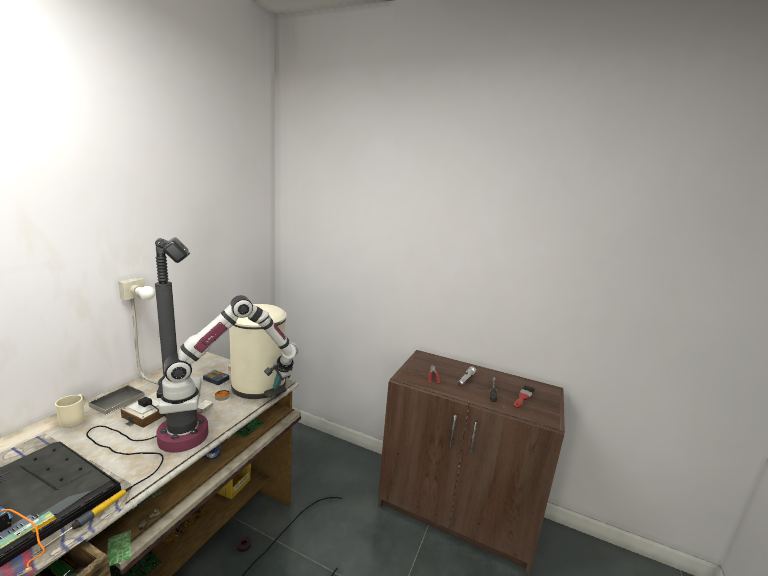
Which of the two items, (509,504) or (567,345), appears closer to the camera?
(509,504)

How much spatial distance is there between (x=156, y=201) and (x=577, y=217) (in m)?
1.925

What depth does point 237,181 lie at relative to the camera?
82.55 inches

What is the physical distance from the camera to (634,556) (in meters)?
1.914

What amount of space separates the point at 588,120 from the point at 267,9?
178.8cm

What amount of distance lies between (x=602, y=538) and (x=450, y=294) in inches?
60.11

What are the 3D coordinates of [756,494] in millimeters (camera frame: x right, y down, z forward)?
(1643, 911, 1646)

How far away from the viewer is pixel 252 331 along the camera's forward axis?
5.188ft

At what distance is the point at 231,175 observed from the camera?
2051mm

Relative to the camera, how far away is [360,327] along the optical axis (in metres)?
2.345

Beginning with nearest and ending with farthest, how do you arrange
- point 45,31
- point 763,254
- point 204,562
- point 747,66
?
point 45,31 < point 747,66 < point 763,254 < point 204,562

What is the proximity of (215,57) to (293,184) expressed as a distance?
73.8cm

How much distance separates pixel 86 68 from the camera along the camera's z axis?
1.363m

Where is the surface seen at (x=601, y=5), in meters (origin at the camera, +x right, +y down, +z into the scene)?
(0.885, -1.149, 1.519)

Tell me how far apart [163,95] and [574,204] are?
1.898 metres

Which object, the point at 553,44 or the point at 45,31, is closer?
the point at 45,31

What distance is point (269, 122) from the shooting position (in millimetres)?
2236

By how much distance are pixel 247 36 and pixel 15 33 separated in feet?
3.467

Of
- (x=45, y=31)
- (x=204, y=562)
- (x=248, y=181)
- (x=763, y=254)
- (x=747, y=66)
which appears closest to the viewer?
(x=45, y=31)

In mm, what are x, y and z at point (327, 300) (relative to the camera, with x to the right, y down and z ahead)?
(-364, 81, 2404)

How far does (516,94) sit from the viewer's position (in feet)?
5.618

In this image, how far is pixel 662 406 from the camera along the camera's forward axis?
1.747m

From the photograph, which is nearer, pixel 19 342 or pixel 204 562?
pixel 19 342
